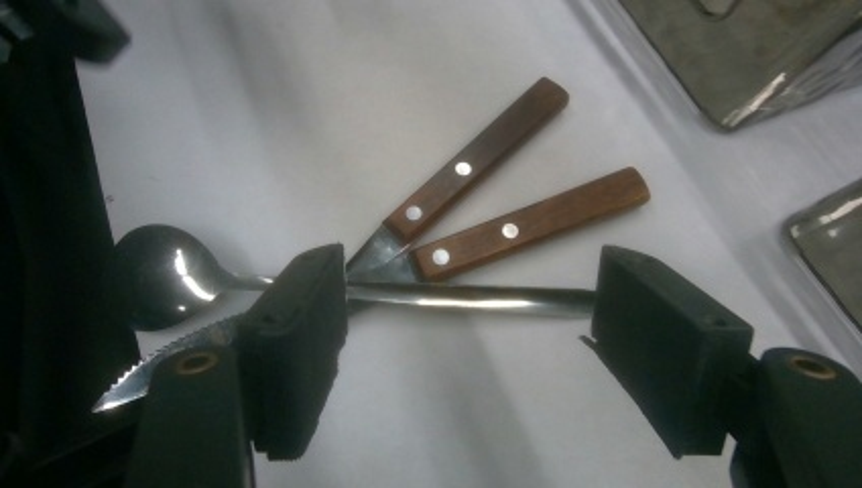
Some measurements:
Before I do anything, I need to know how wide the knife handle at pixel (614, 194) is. Best guess: 1.4 centimetres.
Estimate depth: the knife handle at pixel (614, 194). 17.0 centimetres, roughly.
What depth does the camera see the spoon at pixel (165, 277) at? Roughly 14.9 centimetres from the viewpoint.
